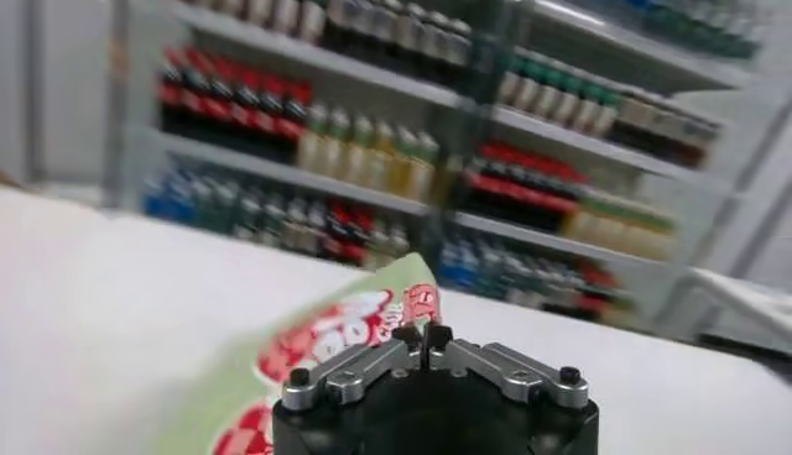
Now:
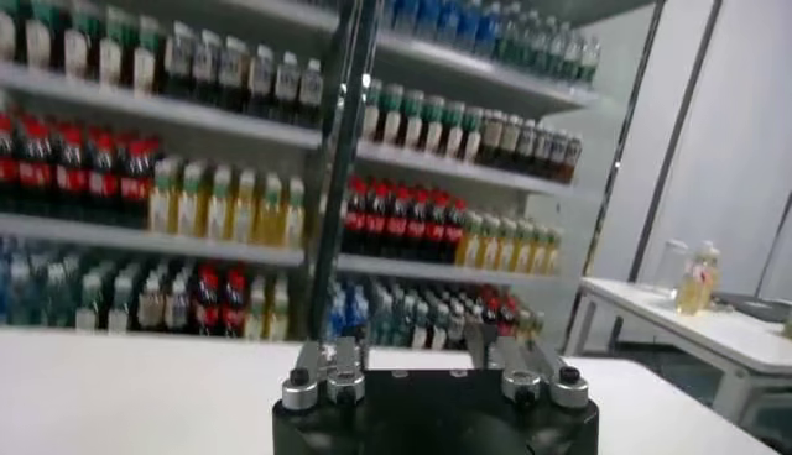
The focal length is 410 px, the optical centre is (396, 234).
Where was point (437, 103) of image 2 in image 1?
[577, 73]
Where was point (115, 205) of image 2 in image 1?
[273, 141]
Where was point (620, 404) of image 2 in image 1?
[743, 394]
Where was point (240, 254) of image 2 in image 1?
[371, 197]
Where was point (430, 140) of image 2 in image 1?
[563, 110]
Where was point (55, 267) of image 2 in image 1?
[221, 188]
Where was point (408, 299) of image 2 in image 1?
[511, 261]
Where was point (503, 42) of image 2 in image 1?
[661, 10]
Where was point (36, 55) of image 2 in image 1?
[230, 3]
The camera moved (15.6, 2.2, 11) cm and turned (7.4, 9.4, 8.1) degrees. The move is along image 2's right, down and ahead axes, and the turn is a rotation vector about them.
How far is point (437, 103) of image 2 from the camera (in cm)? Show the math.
In image 1: (577, 73)
Lens distortion: small
With the camera's turn undone = (577, 73) rotated by (-7.4, -9.4, -8.1) degrees = (478, 121)
Disparity in x = 478 − 437 = 41 px
Pixels from centre = 478 − 396 = 82 px
Depth = (focal length × move right − pixels from centre × move ahead) / disparity = (410 × 15.6 − 82 × 11) / 41 = (6396 − 902) / 41 = 5494 / 41 = 134.0 cm
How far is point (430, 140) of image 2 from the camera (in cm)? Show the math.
In image 1: (563, 110)
Lens distortion: small
With the camera's turn undone = (563, 110) rotated by (-7.4, -9.4, -8.1) degrees = (471, 154)
Disparity in x = 471 − 430 = 41 px
Pixels from centre = 471 − 396 = 75 px
Depth = (focal length × move right − pixels from centre × move ahead) / disparity = (410 × 15.6 − 75 × 11) / 41 = (6396 − 825) / 41 = 5571 / 41 = 135.9 cm
